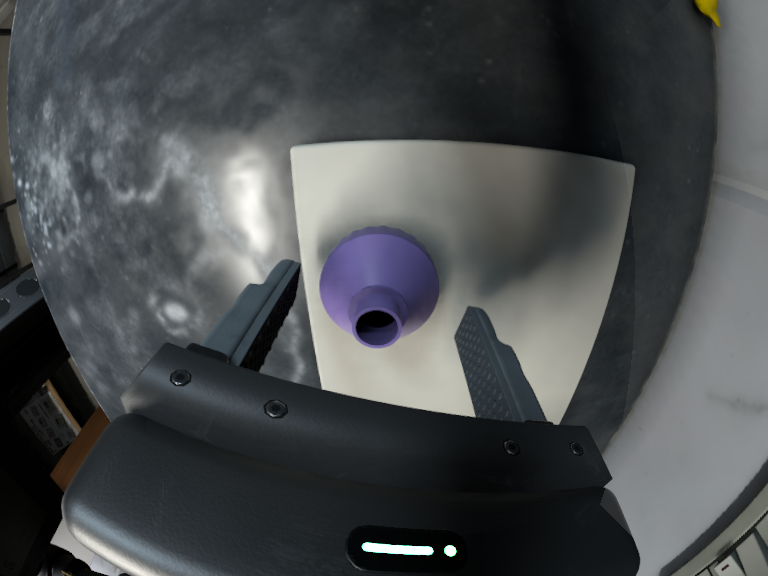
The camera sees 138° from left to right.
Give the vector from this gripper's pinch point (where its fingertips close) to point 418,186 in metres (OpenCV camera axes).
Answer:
(0.018, -0.057, 0.000)

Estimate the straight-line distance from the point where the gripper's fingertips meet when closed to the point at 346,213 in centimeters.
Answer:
4.9

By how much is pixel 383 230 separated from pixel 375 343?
0.179ft

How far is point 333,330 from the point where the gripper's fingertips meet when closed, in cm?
5.3

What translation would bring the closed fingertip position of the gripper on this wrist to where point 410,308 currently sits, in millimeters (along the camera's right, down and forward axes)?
(13, 3, -6)

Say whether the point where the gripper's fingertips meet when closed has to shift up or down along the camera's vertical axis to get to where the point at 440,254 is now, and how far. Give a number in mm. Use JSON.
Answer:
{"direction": "up", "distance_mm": 25}

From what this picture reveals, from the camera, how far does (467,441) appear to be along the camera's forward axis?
0.060 m

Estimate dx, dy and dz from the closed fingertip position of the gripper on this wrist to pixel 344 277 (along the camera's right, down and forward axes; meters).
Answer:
(-0.017, -0.012, -0.005)

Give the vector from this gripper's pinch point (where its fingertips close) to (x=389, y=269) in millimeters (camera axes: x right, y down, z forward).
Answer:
(3, -15, -9)

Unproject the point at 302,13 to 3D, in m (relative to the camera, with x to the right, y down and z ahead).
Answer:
(-0.042, -0.141, 0.118)

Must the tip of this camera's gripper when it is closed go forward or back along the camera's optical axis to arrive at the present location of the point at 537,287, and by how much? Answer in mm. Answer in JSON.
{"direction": "forward", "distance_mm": 24}

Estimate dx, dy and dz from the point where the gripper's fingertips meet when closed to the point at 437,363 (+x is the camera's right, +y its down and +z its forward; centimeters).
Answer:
(3.6, 4.2, 5.0)

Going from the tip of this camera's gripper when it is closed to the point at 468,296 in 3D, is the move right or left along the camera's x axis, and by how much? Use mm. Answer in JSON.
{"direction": "right", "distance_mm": 50}

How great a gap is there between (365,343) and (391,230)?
0.189ft

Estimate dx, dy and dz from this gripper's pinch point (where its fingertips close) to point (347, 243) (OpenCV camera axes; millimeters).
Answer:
(-16, -28, -2)

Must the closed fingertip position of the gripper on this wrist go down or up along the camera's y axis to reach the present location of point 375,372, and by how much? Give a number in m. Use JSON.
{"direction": "down", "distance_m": 0.049}

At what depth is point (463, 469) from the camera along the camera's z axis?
5.3 centimetres

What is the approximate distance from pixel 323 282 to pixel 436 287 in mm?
57

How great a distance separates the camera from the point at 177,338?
0.210 m

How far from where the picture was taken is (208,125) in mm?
144
